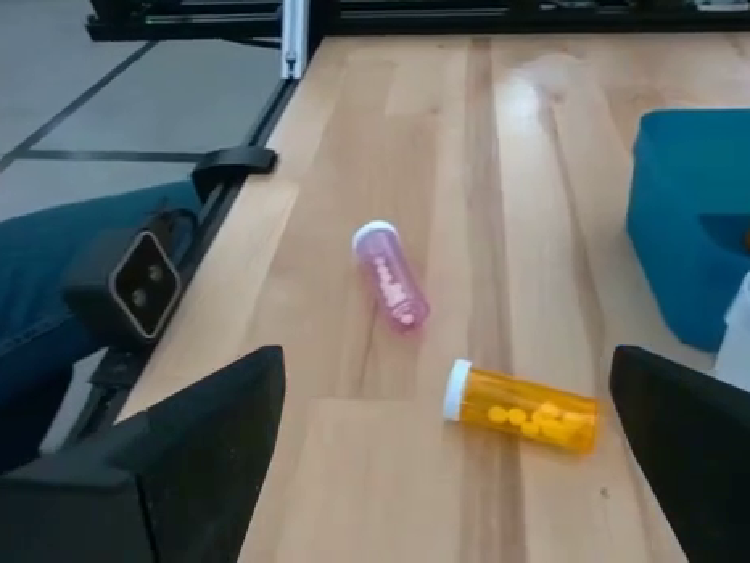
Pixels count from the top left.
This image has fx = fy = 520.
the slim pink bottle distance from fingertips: 18.6 centimetres.
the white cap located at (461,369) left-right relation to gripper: Right.
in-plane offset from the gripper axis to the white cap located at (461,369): 1.7 centimetres to the right, then 6.1 centimetres down.
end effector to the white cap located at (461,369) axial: 10.0 centimetres.
